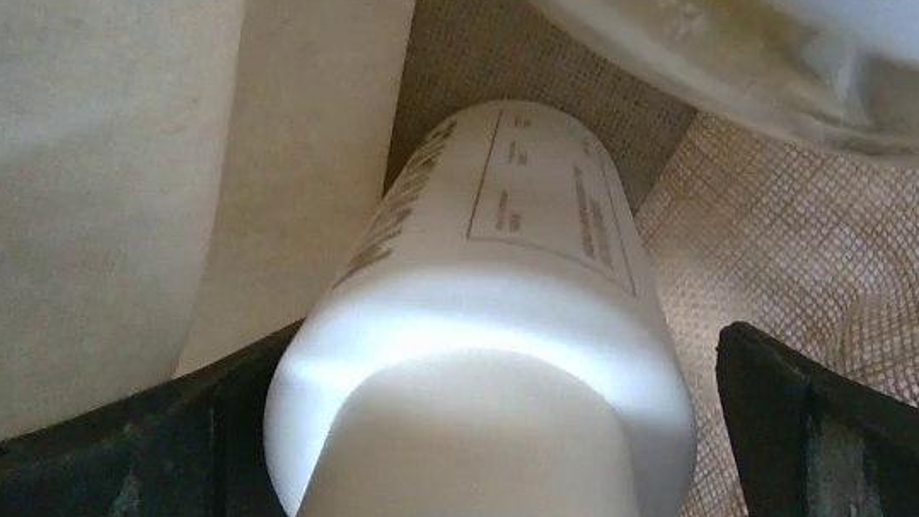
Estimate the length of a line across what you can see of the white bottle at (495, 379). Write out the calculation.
Physical size ≈ 6.4 cm
Endpoints: (273, 379), (682, 379)
Apparent size = 682 − 273 = 409 px
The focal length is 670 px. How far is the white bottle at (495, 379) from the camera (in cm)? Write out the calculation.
Distance from the camera = focal length × physical size / apparent size = 670 × 6.4 / 409 = 10.5 cm
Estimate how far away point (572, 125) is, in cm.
19.1
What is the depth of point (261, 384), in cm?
11.0
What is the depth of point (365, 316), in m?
0.098
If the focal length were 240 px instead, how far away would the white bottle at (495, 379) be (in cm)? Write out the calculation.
Distance from the camera = focal length × physical size / apparent size = 240 × 6.4 / 409 = 3.8 cm
